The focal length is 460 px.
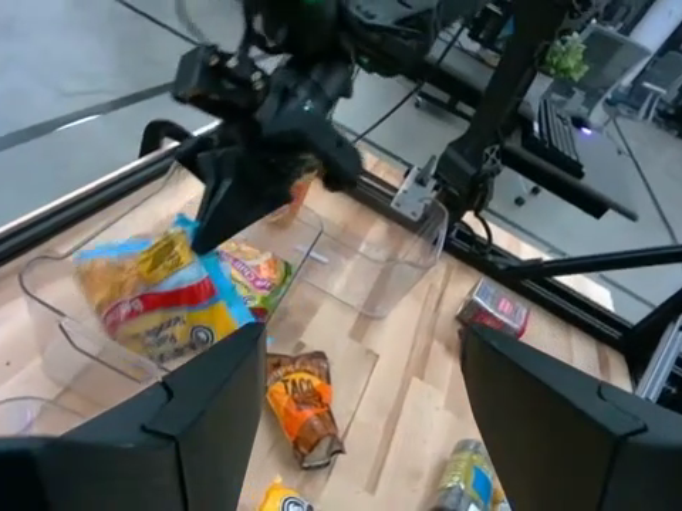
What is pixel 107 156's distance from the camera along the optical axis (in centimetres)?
191.4

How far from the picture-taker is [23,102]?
1973 mm

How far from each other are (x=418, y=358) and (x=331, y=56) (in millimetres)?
352

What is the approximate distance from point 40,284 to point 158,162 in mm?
242

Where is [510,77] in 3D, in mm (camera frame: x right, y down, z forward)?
(208, -219, 571)

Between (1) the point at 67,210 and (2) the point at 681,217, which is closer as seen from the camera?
(1) the point at 67,210

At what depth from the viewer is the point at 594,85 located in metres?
2.92

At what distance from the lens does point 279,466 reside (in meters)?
0.39

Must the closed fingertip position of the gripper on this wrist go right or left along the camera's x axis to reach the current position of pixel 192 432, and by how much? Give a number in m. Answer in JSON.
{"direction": "left", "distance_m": 0.026}

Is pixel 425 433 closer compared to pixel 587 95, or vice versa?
pixel 425 433

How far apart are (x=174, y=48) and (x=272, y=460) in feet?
10.29

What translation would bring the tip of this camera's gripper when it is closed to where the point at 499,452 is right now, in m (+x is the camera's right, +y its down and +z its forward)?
(0.024, 0.018, -0.021)

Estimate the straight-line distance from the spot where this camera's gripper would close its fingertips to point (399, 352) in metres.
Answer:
0.45

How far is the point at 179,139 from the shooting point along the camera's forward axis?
2.113 ft

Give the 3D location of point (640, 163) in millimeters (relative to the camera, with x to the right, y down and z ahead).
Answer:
(3146, -964, 4914)

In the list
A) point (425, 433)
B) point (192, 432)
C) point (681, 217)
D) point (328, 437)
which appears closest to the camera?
point (192, 432)

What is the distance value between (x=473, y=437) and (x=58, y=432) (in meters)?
0.40

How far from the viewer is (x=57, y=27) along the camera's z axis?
2565mm

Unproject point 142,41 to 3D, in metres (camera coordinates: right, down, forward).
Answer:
(-1.246, -1.342, 2.843)

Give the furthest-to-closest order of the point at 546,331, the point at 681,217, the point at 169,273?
the point at 681,217 → the point at 546,331 → the point at 169,273

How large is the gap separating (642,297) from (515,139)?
2.31 m

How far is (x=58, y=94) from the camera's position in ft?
6.94

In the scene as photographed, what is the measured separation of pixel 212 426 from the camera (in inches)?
2.64

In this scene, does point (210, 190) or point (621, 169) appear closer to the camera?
point (210, 190)

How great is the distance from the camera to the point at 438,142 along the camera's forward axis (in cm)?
337.4

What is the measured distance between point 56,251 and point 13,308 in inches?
3.08

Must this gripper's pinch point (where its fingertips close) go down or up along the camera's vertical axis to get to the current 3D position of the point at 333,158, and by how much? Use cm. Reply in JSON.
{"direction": "up", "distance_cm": 8.1}
